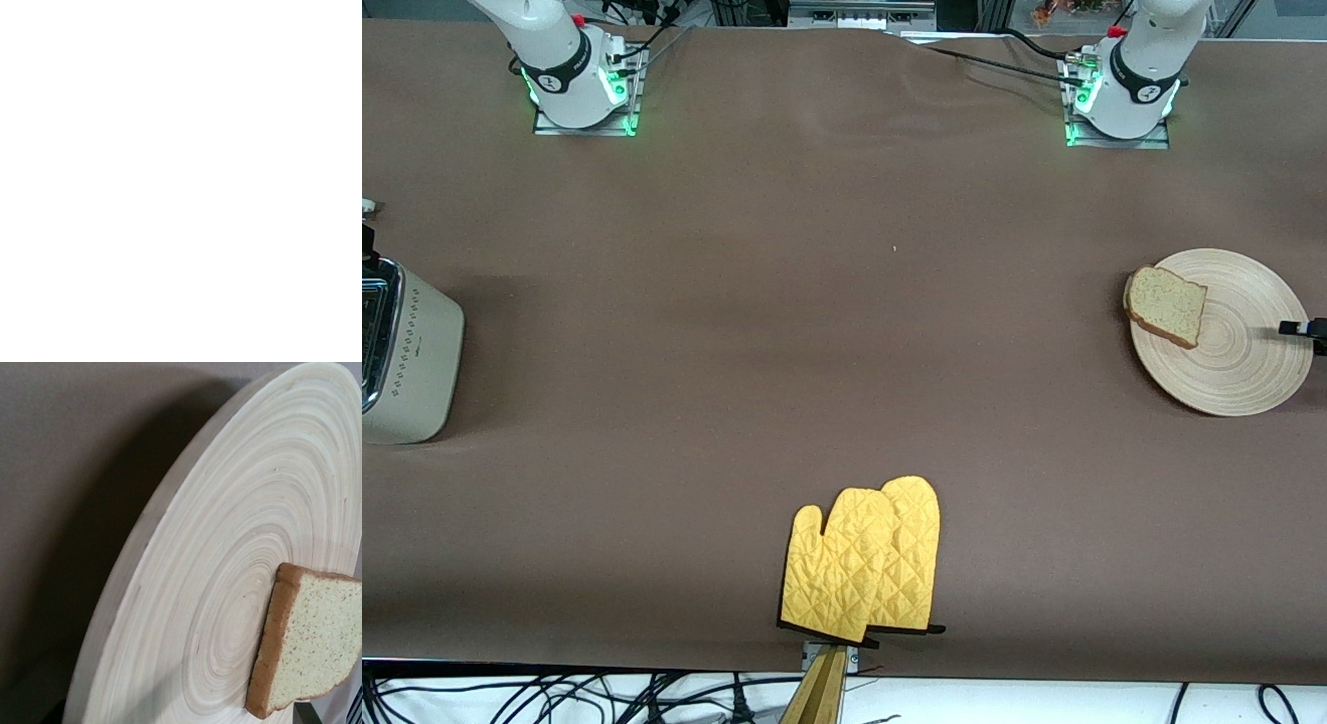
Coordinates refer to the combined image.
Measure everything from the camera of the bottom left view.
the plate near (217, 579) relative offset (hand frame) (centimeters)	1.4 to the right / 5.6 up / 3.2 forward
